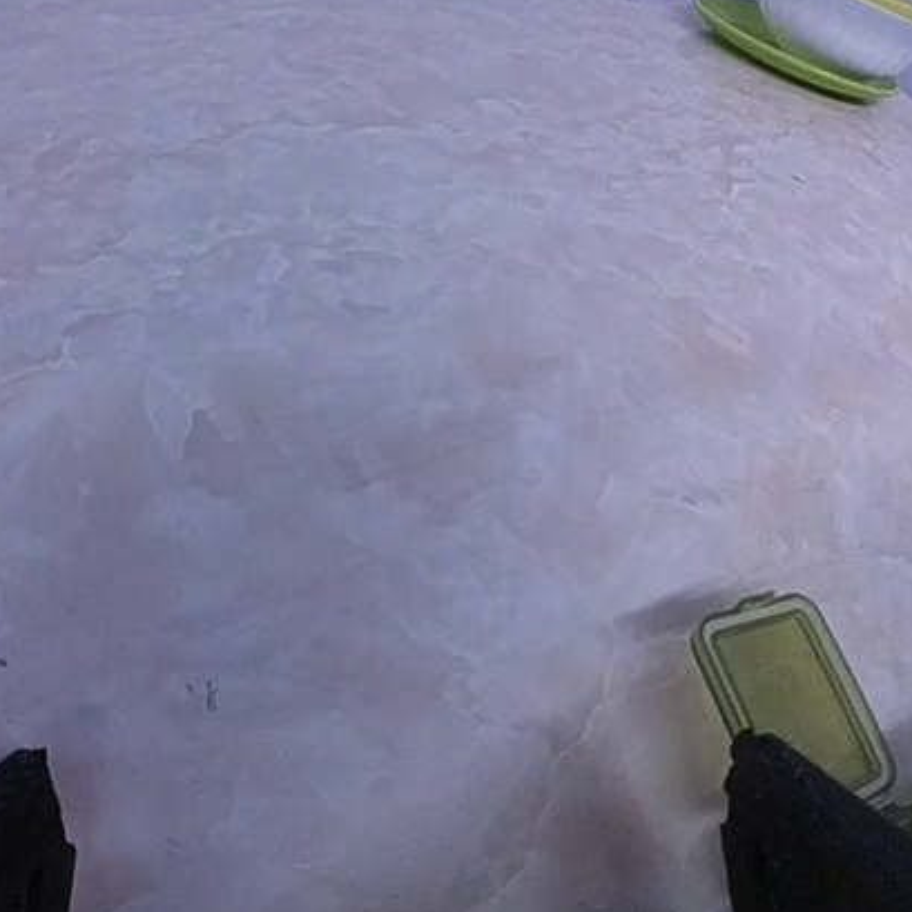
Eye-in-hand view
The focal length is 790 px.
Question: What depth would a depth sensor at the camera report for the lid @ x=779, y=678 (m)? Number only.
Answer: 0.117

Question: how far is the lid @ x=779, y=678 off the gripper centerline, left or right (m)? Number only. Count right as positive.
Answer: 0.066

